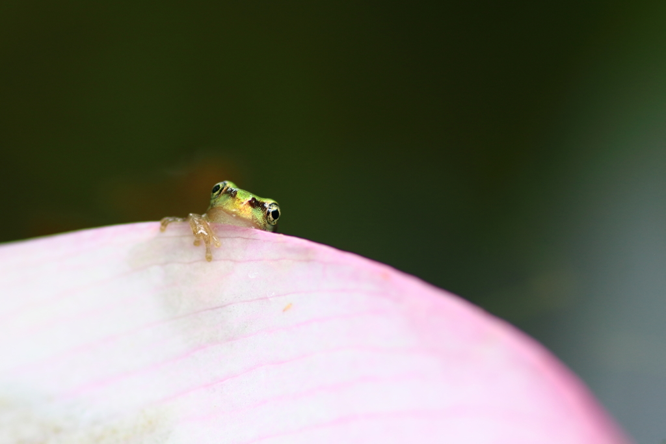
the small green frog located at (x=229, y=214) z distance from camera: 2.4 in
